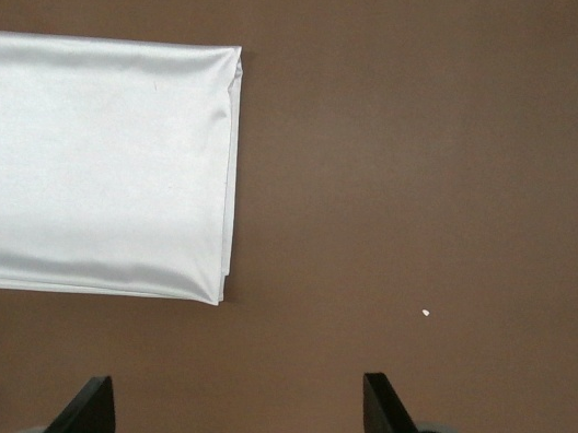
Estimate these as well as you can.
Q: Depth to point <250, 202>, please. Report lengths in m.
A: About 0.59 m
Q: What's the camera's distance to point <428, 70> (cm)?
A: About 59 cm
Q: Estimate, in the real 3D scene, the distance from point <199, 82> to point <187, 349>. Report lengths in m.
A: About 0.37 m
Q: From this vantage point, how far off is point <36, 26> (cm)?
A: About 56 cm
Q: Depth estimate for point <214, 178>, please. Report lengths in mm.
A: About 576 mm
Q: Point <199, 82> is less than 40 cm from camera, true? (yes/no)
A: No
